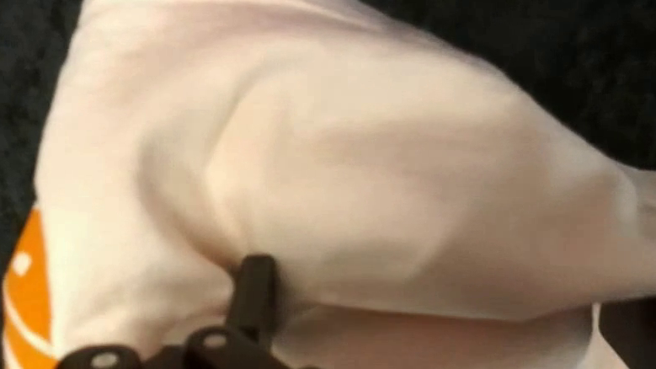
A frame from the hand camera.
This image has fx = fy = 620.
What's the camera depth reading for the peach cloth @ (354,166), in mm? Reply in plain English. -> From the lens, the peach cloth @ (354,166) is about 144mm away.
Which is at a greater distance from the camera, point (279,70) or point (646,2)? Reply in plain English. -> Comparing point (646,2) and point (279,70), the more distant object is point (646,2).
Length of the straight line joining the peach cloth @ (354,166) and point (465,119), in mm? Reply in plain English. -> distance from the peach cloth @ (354,166) to point (465,119) is roughly 28mm
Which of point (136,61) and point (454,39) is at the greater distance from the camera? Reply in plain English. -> Of point (136,61) and point (454,39), the one sitting further away is point (454,39).
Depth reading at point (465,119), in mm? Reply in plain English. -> In this image, the depth of point (465,119) is roughly 144mm.
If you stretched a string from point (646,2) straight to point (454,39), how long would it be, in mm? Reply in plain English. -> The vector from point (646,2) to point (454,39) has a length of 52mm.
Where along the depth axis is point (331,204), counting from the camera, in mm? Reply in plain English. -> The range from the camera to point (331,204) is 144mm.
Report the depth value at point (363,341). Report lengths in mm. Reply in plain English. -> Point (363,341) lies at roughly 150mm from the camera.
